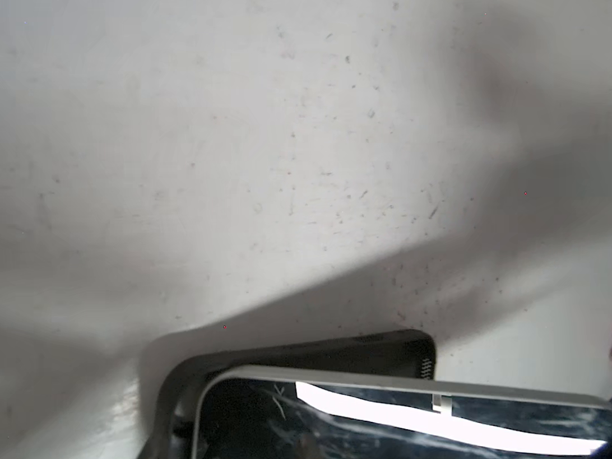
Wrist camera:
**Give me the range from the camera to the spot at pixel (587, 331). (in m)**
0.40 meters

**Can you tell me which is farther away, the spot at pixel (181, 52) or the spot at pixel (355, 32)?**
the spot at pixel (355, 32)

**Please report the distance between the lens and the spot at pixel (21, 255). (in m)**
0.08 meters

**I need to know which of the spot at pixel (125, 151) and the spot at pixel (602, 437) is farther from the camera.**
the spot at pixel (602, 437)

